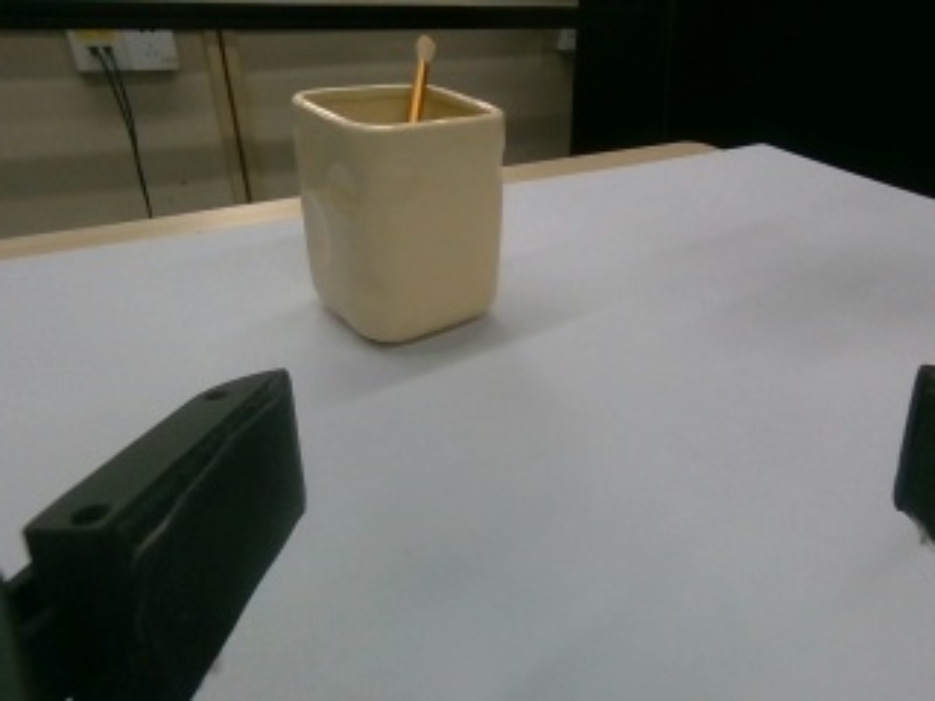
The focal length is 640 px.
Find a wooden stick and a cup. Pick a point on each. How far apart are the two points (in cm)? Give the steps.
Wooden stick: pixel (419, 74), depth ≈ 33.5 cm
Cup: pixel (401, 205), depth ≈ 28.0 cm
Difference in the image plane ≈ 8.3 cm
Depth difference = 33.5 - 28.0 = 5.5 cm
Distance = √(difference in the image plane² + depth difference²) = √(8.3² + 5.5²) = 10.0 cm
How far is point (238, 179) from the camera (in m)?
1.42
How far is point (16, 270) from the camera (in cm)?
36.5
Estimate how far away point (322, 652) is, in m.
0.18
